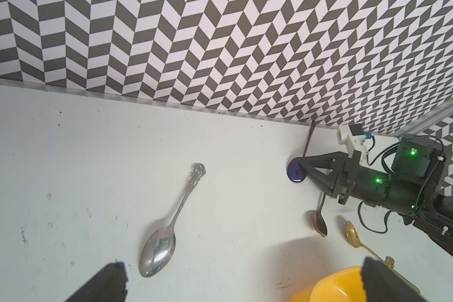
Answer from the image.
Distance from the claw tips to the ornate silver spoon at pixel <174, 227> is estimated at 27 cm.
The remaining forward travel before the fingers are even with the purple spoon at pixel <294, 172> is 35 cm.
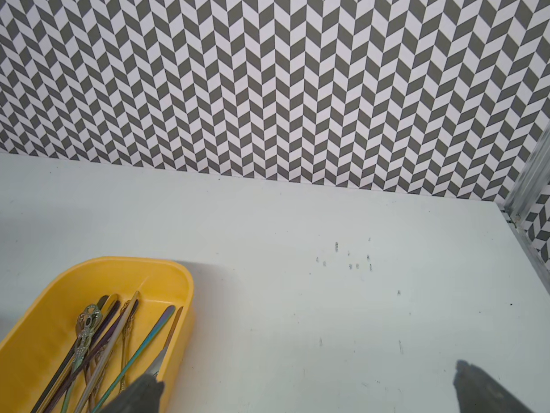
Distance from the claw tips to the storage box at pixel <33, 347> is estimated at 36 cm.
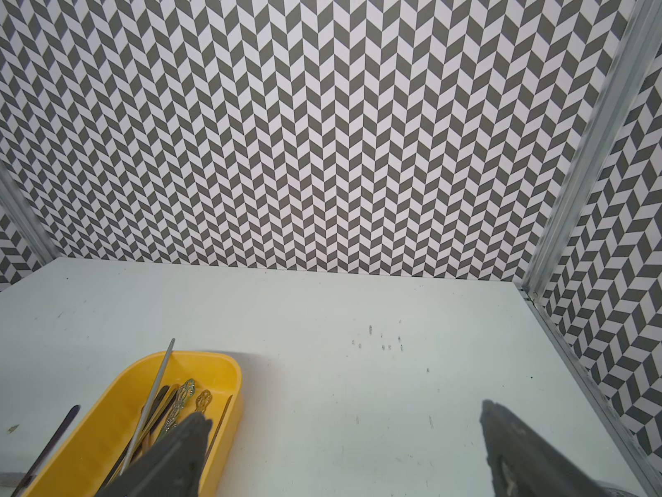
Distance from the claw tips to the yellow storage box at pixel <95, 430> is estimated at 39 cm.
